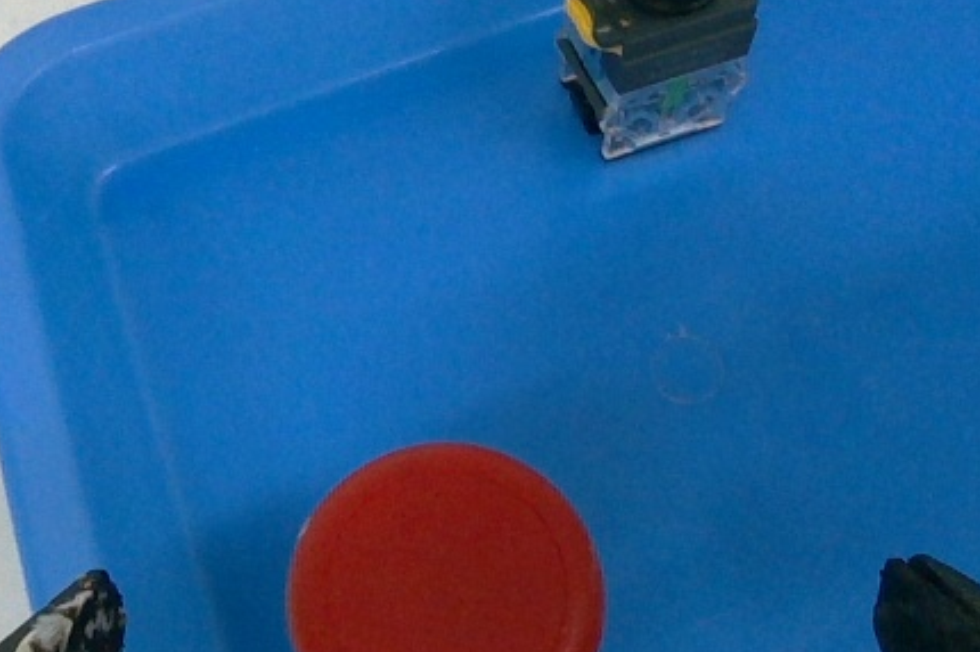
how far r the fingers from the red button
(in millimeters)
12 millimeters
